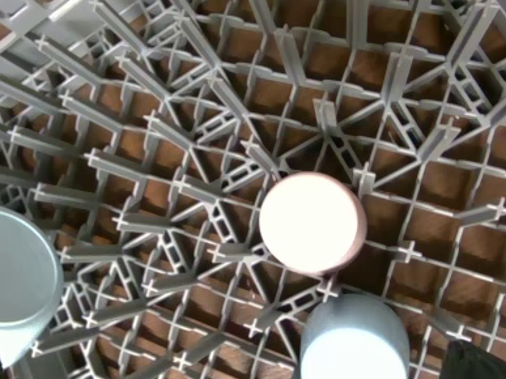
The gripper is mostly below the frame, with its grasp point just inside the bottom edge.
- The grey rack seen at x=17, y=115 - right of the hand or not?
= No.
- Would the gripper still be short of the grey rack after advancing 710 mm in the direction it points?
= No.
